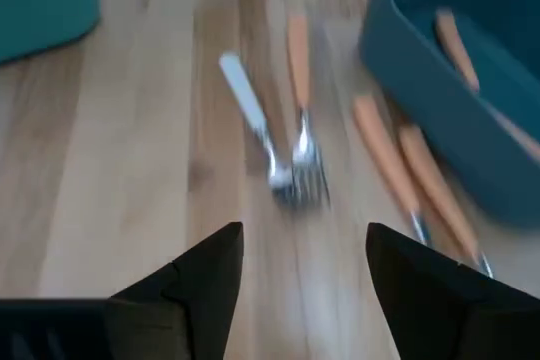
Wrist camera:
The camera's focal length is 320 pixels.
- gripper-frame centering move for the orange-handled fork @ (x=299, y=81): Right 0.011 m / up 0.038 m.
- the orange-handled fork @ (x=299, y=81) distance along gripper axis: 0.205 m.
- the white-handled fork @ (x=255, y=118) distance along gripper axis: 0.168 m.
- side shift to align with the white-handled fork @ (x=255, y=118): Left 0.027 m.
